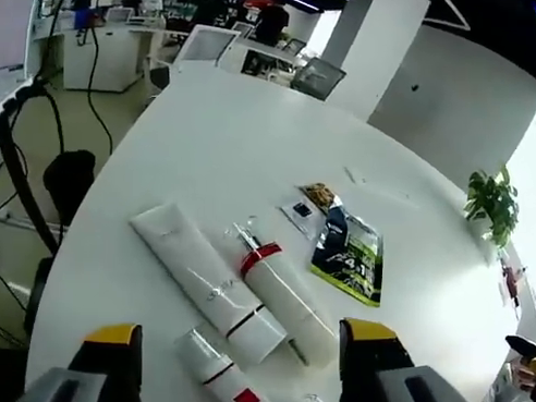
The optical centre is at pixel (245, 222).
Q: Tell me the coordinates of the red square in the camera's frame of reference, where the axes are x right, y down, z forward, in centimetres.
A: 0.3, 13.1, 12.9
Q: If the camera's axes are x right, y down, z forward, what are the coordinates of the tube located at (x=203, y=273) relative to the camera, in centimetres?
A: -3.5, 4.8, 19.5
